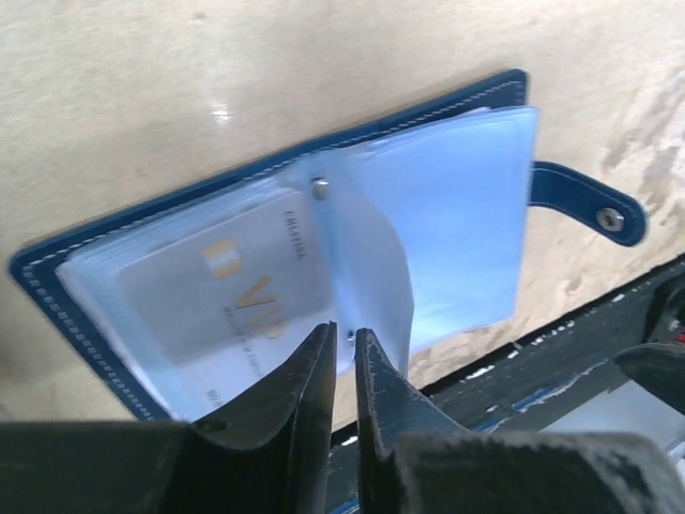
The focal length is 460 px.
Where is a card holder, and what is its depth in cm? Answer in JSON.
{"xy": [358, 230], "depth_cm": 13.3}
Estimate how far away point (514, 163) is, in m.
0.147
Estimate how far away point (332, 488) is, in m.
0.246
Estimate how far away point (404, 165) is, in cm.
13.8
